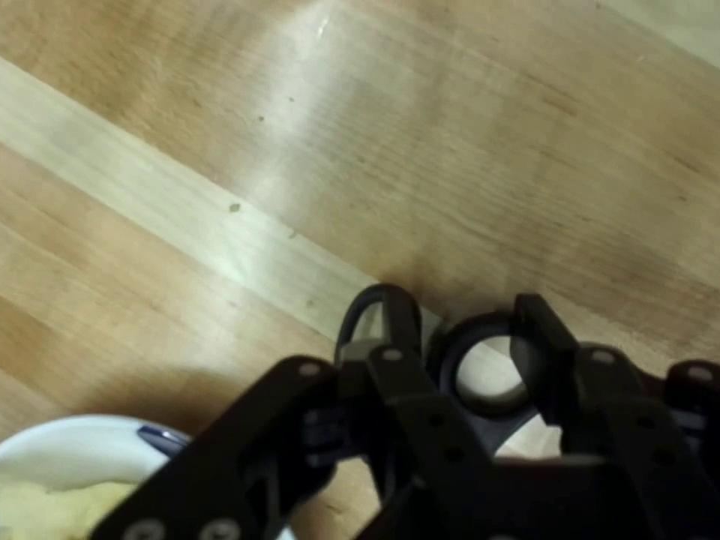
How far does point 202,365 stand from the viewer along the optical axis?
0.20 meters

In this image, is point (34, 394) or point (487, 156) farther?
point (34, 394)

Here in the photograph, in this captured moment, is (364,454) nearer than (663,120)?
Yes

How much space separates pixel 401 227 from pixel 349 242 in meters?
0.02

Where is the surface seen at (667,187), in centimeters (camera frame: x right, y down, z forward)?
(9.4, -2.5, 16.7)

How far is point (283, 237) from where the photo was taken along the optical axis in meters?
0.19

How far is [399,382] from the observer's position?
0.369 ft

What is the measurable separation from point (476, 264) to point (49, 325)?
15.9 cm

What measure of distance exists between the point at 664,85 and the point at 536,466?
0.417 ft

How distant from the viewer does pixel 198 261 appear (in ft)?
0.64

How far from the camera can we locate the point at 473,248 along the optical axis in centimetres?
17.9

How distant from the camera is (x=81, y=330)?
207 millimetres

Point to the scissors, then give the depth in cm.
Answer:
[445, 365], 17.8 cm

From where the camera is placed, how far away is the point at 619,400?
0.10 metres

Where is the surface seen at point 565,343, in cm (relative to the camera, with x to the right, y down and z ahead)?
(5.0, 1.8, 13.3)

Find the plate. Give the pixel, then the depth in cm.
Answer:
(55, 451), 18.7 cm

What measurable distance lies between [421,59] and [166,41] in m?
0.09

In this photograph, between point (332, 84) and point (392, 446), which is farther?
point (332, 84)

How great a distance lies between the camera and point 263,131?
0.18 meters
